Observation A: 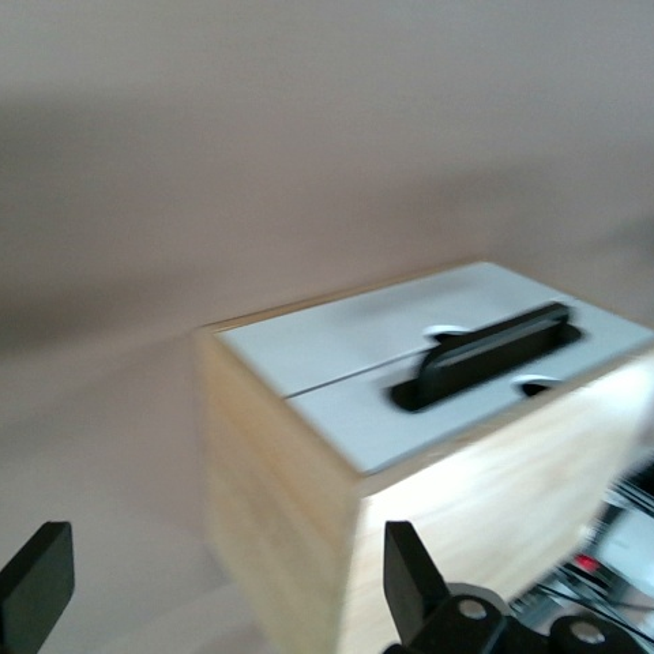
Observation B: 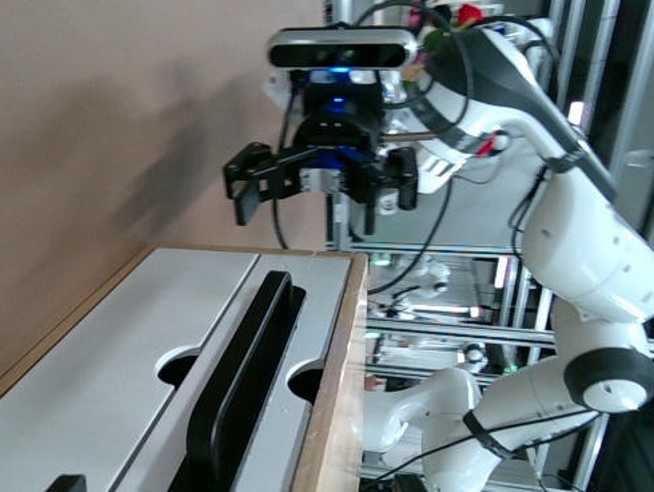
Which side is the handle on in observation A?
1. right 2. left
1. right

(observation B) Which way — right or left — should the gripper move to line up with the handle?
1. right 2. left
2. left

